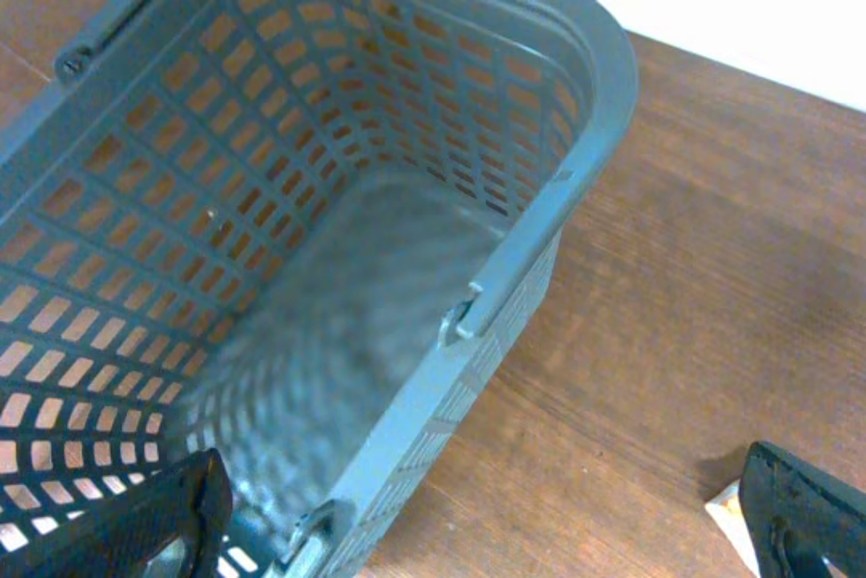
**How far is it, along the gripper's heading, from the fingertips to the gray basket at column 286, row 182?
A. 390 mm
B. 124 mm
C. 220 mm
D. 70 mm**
A

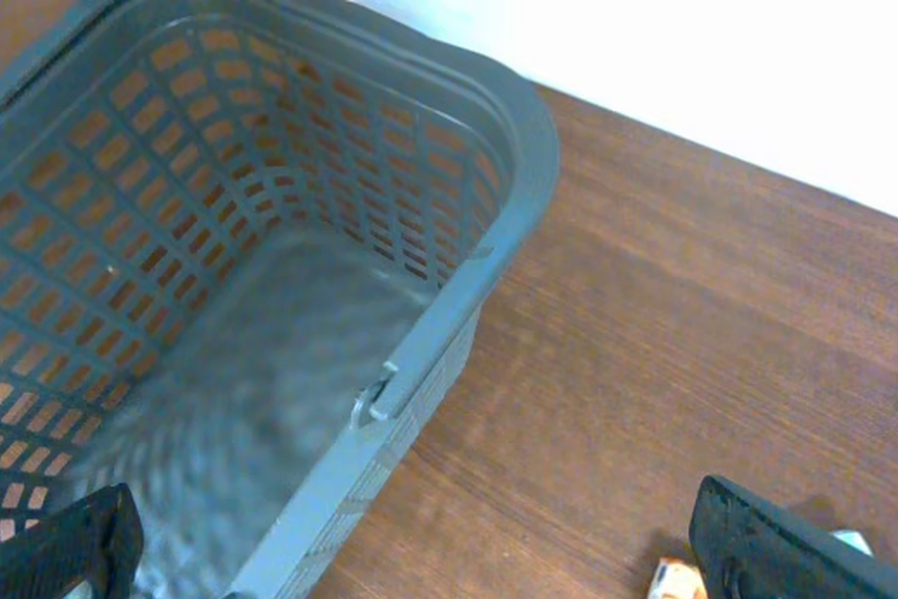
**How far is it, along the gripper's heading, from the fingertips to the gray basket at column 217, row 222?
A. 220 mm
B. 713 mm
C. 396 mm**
C

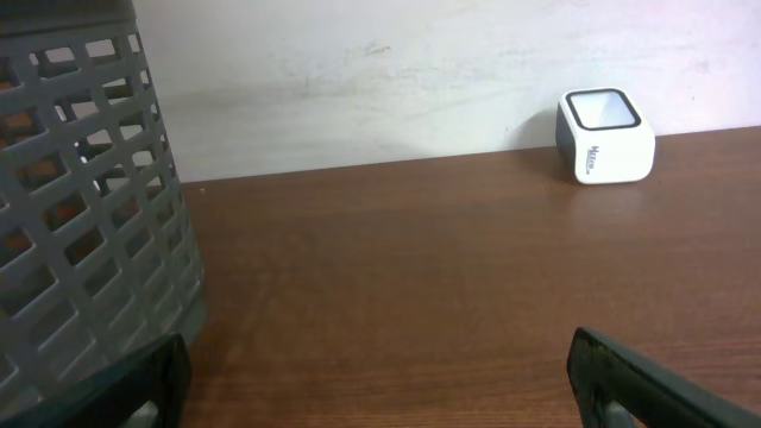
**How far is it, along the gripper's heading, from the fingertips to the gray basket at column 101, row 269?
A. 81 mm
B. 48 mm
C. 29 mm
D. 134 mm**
D

